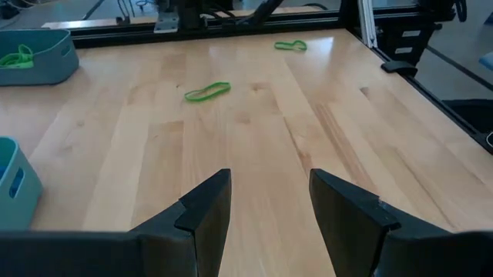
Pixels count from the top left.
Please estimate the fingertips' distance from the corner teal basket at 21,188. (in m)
0.255

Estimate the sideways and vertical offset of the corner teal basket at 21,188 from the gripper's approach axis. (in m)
left by 0.223, down by 0.065

